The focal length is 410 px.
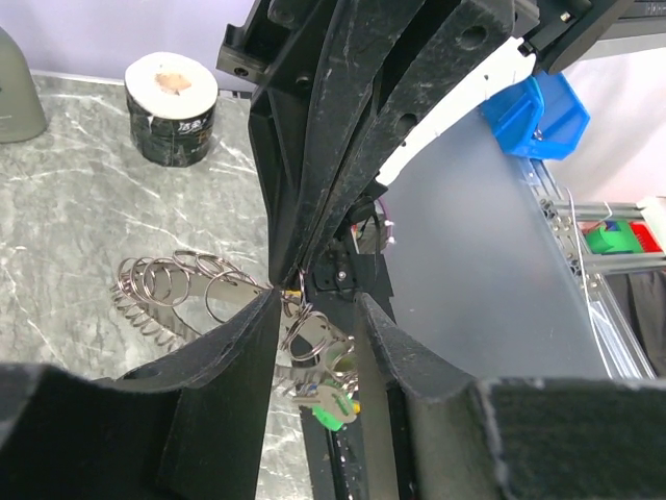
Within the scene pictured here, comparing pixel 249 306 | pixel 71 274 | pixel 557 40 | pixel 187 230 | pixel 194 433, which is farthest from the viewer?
pixel 187 230

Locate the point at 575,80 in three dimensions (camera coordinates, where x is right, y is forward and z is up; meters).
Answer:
(0.616, 1.016, 0.433)

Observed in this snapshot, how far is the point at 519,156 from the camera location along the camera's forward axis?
2.727 ft

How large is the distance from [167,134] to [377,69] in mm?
429

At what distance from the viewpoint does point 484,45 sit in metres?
0.117

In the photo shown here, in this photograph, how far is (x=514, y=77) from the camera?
0.401 meters

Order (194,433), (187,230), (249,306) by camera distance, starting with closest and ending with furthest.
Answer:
(194,433), (249,306), (187,230)

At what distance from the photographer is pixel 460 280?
0.622m

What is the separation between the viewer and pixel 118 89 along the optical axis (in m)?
0.569

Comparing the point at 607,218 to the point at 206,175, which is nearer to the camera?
the point at 206,175

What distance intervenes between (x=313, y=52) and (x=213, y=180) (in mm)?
445

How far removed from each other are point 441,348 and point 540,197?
1.398 feet

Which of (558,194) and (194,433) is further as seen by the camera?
(558,194)

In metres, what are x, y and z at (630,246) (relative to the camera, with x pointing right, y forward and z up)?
(0.611, 0.824, 0.013)

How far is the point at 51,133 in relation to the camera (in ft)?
1.656

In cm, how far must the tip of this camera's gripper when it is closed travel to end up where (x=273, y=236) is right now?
3.7

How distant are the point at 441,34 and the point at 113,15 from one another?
0.594m

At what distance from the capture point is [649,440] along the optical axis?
0.031 meters

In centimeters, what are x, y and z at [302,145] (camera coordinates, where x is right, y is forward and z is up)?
(-1.1, 15.8, 4.2)

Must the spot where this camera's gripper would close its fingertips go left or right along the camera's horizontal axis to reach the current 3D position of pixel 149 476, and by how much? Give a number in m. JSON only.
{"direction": "left", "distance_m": 0.019}

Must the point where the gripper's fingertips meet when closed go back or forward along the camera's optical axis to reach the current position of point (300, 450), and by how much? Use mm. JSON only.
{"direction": "forward", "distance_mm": 289}

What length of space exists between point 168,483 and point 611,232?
969 millimetres

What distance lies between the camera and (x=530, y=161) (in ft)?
2.750

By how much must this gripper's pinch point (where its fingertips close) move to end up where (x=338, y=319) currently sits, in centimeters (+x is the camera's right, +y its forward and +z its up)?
(1.5, 36.9, -6.7)

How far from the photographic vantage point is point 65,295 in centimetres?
42.7

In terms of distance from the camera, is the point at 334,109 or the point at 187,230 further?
the point at 187,230

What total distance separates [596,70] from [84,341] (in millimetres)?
1213
